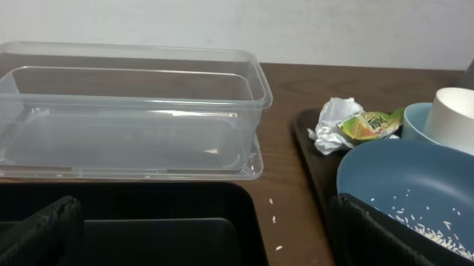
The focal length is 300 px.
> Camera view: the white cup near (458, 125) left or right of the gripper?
Right
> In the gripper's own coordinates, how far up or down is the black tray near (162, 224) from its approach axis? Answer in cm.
Down: 14.9cm
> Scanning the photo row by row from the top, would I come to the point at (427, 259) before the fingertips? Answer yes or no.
No
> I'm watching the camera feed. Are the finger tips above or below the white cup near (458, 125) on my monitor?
Below
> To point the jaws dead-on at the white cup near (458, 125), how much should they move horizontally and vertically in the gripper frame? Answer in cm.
Right: 27.0cm, down: 8.1cm
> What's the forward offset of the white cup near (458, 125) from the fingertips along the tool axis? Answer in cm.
Approx. 19.9cm
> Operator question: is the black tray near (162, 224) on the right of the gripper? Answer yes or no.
No
